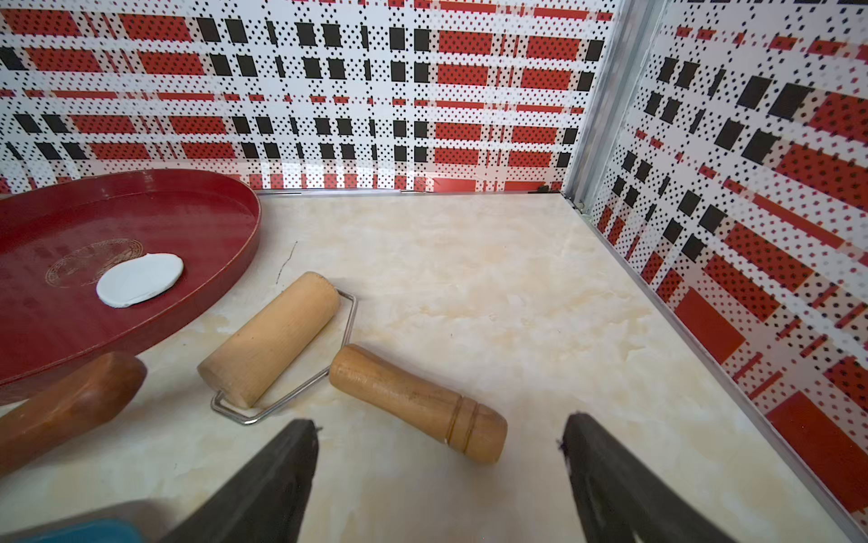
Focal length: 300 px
distance from fingertips to the wooden roller near <444, 413>: 9 cm.
